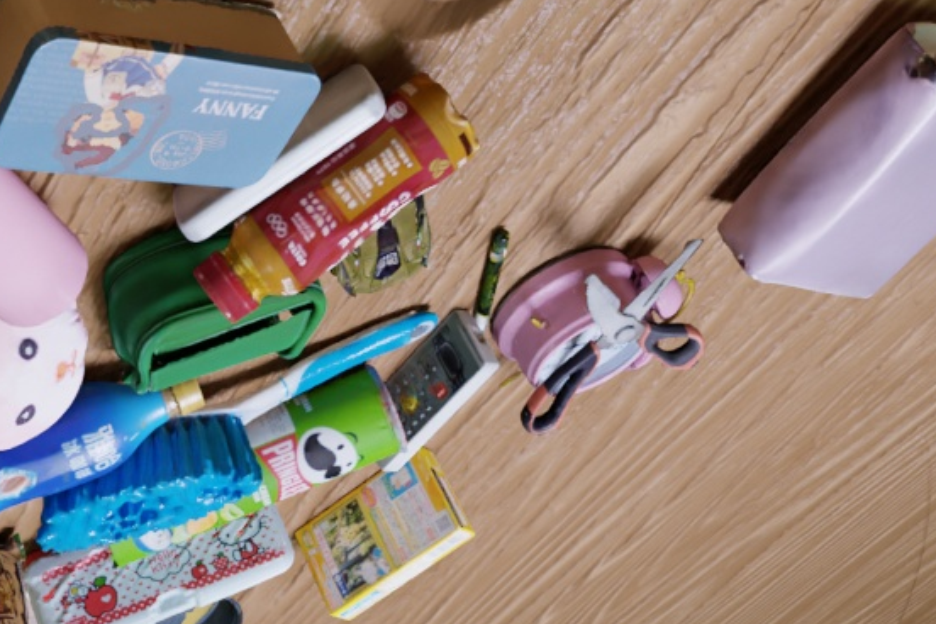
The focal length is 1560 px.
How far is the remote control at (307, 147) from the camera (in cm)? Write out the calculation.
Opposite edges: (176, 226), (377, 83)
True span parallel to the image plane ~ 14.0 cm
Span in pixels = sqrt((377 - 176)**2 + (226 - 83)**2) = 247 px
Depth = focal length * true span / span in pixels = 1560 * 14.0 / 247 = 88.4 cm
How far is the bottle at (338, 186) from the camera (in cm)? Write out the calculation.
Opposite edges: (214, 305), (454, 106)
True span parallel to the image plane ~ 17.8 cm
Span in pixels = sqrt((454 - 214)**2 + (305 - 106)**2) = 312 px
Depth = focal length * true span / span in pixels = 1560 * 17.8 / 312 = 89.0 cm
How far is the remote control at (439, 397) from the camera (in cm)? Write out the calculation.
Opposite edges: (495, 354), (382, 466)
True span parallel to the image plane ~ 12.0 cm
Span in pixels = sqrt((495 - 382)**2 + (466 - 354)**2) = 159 px
Depth = focal length * true span / span in pixels = 1560 * 12.0 / 159 = 117.7 cm
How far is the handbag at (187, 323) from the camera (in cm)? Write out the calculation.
Opposite edges: (104, 309), (326, 309)
True span parallel to the image plane ~ 14.0 cm
Span in pixels = 326 - 104 = 222 px
Depth = focal length * true span / span in pixels = 1560 * 14.0 / 222 = 98.4 cm
